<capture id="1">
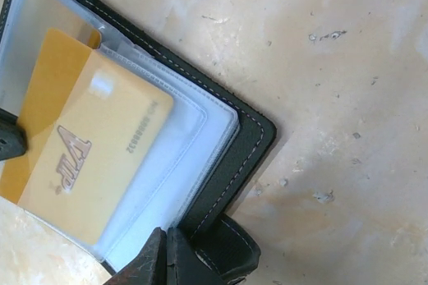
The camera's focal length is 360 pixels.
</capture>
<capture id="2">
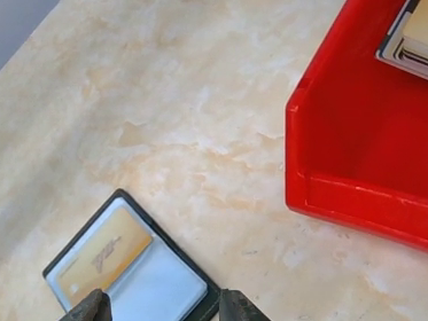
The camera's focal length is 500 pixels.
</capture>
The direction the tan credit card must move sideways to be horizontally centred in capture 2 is right.
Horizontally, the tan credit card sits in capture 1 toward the left.
